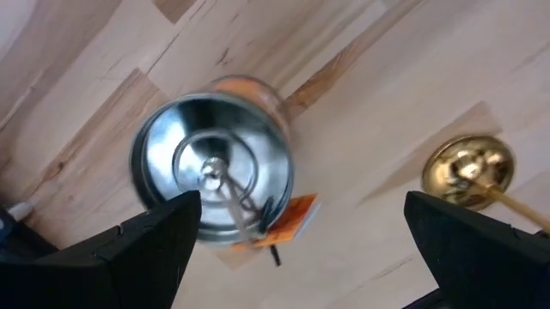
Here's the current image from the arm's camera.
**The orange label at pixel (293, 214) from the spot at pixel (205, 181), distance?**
roughly 4.7 centimetres

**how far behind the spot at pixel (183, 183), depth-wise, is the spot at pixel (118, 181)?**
roughly 9.8 centimetres

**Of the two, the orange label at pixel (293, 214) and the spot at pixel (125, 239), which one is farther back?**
the orange label at pixel (293, 214)

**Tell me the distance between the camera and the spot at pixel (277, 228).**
roughly 13.5 centimetres

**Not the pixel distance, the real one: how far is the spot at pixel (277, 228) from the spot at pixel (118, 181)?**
roughly 16.2 centimetres

